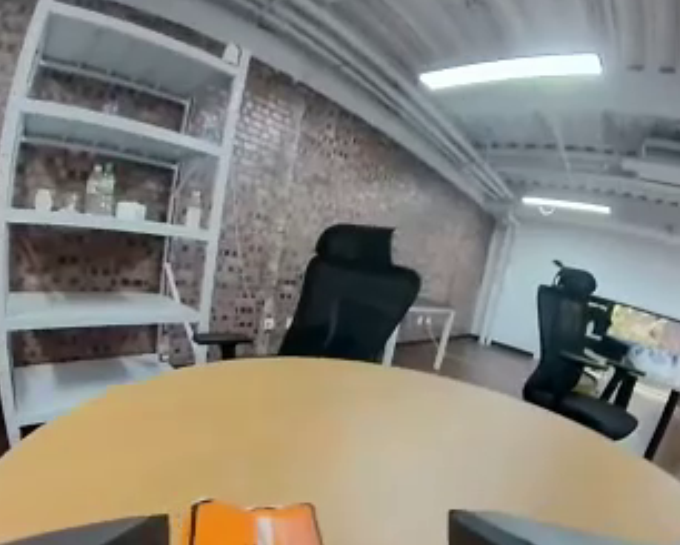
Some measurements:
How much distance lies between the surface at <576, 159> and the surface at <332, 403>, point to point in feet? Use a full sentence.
A straight line from the surface at <576, 159> to the surface at <332, 403> would be 14.6 feet long.
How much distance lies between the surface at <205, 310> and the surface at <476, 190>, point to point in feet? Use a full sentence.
A straight line from the surface at <205, 310> to the surface at <476, 190> would be 15.3 feet long.
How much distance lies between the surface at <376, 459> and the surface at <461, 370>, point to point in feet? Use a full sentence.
A straight line from the surface at <376, 459> to the surface at <461, 370> would be 11.8 feet long.
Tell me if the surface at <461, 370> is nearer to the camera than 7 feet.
no
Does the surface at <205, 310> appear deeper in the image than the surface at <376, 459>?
yes
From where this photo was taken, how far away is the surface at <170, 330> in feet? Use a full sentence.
Measured from the camera, the surface at <170, 330> is 6.4 feet away.
